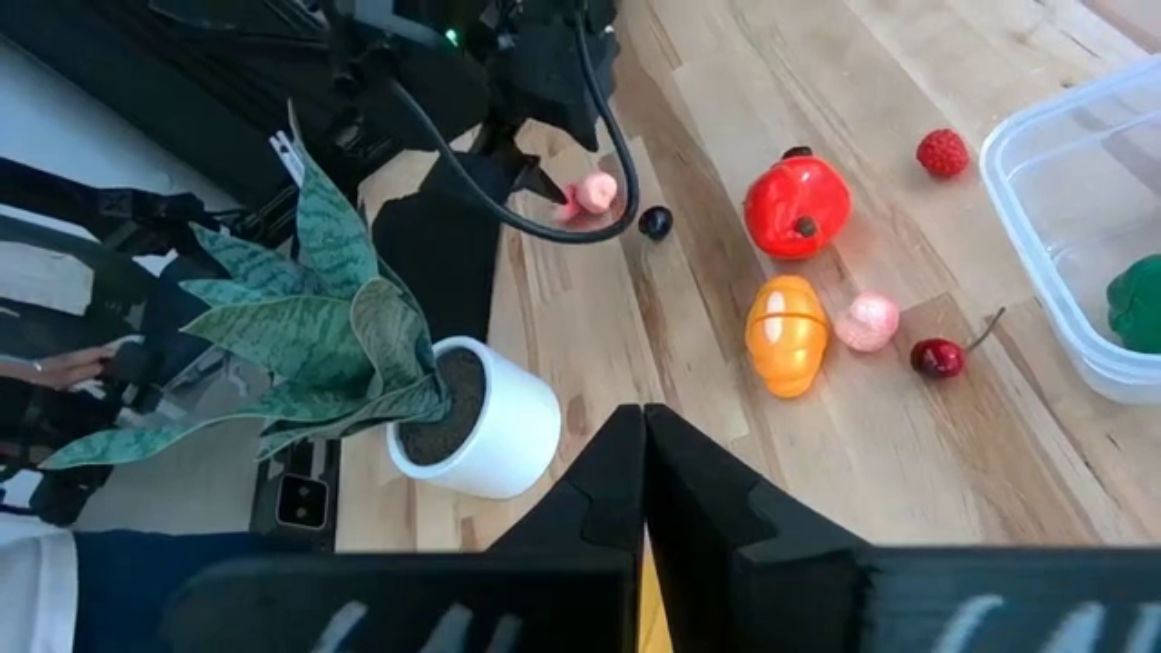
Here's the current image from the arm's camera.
Q1. Drag the red tomato @ (800,196) horizontally toward the nearest side edge of the frame. Which of its sides is at the back, left or right?
A1. left

Q2. If you had to point to where the red tomato @ (800,196) is, would you point left or right of centre?
A2. right

Q3. If the camera pans right, will the cherry @ (936,354) drift toward the middle of the frame?
A3. yes

